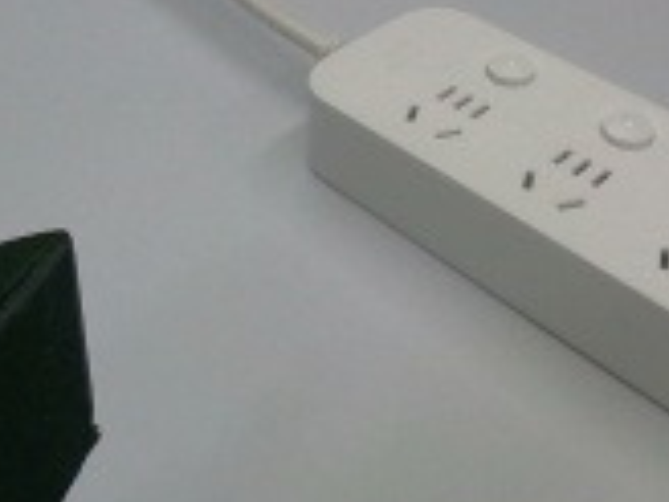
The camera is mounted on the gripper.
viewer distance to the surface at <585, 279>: 22.0 cm.
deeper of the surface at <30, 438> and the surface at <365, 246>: The surface at <365, 246>.
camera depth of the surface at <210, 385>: 23.0 cm.
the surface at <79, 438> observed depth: 10.1 cm.
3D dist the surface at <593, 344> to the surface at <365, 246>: 7.4 cm.
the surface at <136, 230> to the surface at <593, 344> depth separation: 4.7 cm.
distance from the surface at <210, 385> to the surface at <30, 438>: 14.2 cm.
